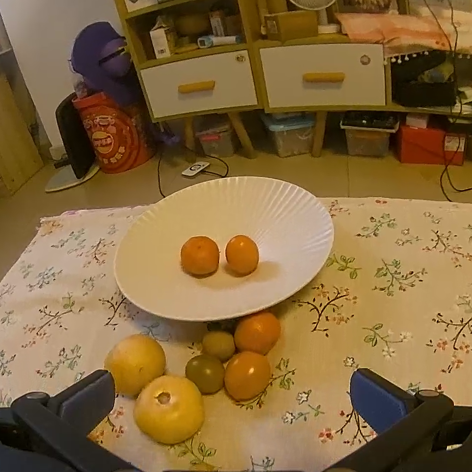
Question: If the robot picked up the white plate seen at (290, 228), would it need to carry it left or right to reach the smooth orange fruit seen at (199, 252)?
Answer: Left

Question: With the gripper camera view in mind, would the smooth orange fruit seen at (199, 252) be wider than 0.06 m?
Answer: No

